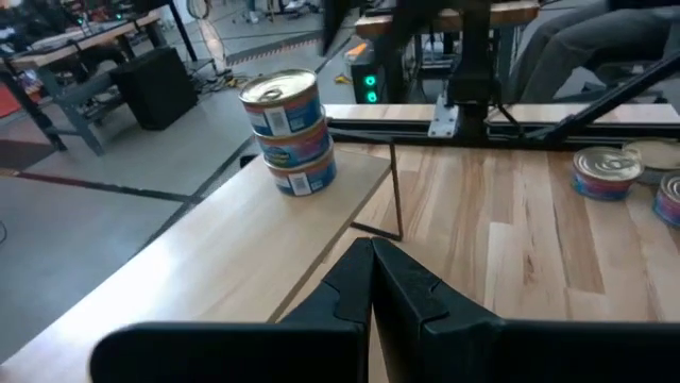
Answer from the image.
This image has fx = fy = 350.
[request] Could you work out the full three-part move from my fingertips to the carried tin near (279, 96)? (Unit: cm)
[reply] The fingertips need to go 7.4 centimeters left, 3.0 centimeters up and 26.3 centimeters forward.
